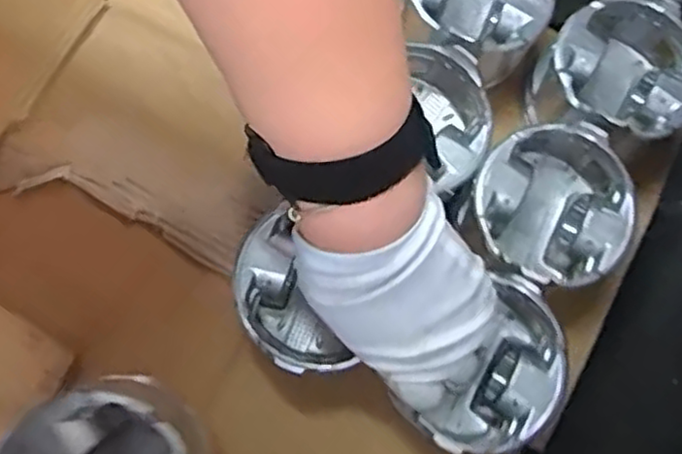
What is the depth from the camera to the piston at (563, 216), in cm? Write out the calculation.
Opposite edges: (472, 206), (636, 206)
True size across the view ≈ 10.5 cm
Size in pixels = 636 - 472 = 164 px
Focal length ≈ 720 px
Distance from the camera = focal length · true size / size in pixels = 720 · 10.5 / 164 = 46.1 cm
